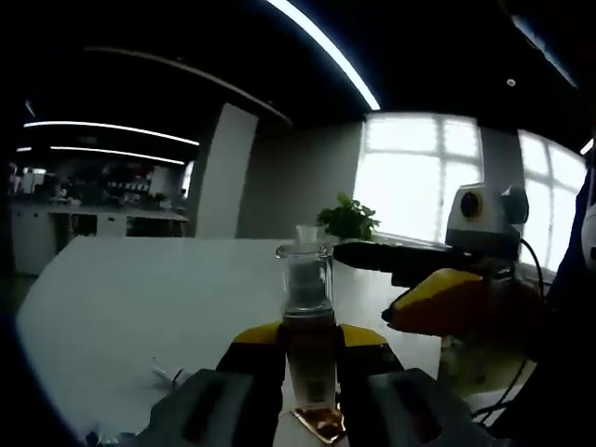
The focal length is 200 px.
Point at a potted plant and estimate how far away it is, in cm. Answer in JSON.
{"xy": [348, 221], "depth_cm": 104.8}
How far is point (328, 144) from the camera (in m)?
2.79
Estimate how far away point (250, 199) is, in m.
3.75
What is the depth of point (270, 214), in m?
3.37
